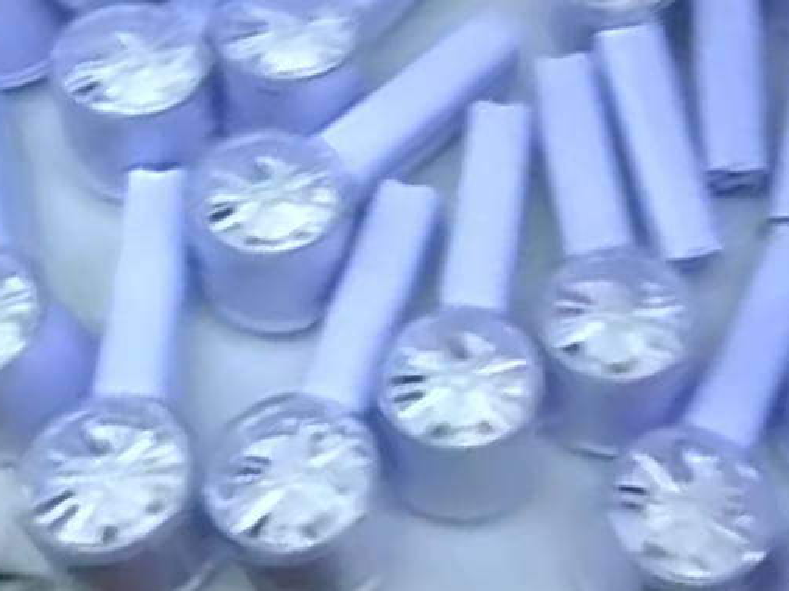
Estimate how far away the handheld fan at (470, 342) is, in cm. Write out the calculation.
Opposite edges: (478, 102), (475, 524)
True size: about 15.4 cm
Apparent size = sqrt((478 - 475)^2 + (524 - 102)^2) = 422 px
Focal length: about 1240 px
Depth = focal length * true size / apparent size = 1240 * 15.4 / 422 = 45.3 cm
